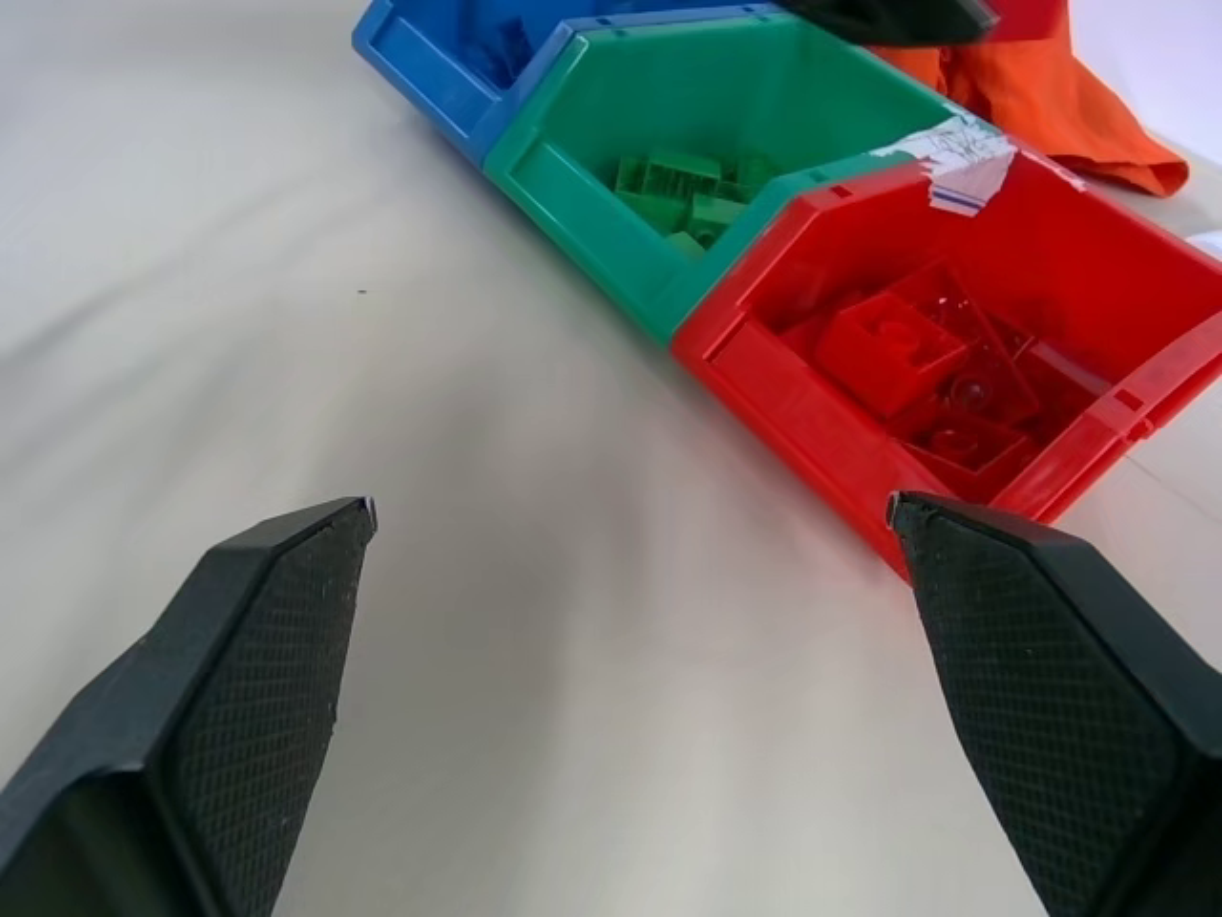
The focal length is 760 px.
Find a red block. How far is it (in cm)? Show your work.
Position in the image: (905, 344)
Edge pixels: (822, 189), (1109, 466)
Apparent size = sqrt((1109 - 822)**2 + (466 - 189)**2) = 399 px
Actual size ~ 11.7 cm
Depth = focal length * actual size / apparent size = 760 * 11.7 / 399 = 22.3 cm
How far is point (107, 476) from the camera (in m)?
0.219
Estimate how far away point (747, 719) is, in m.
0.208
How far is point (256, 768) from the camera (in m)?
0.066
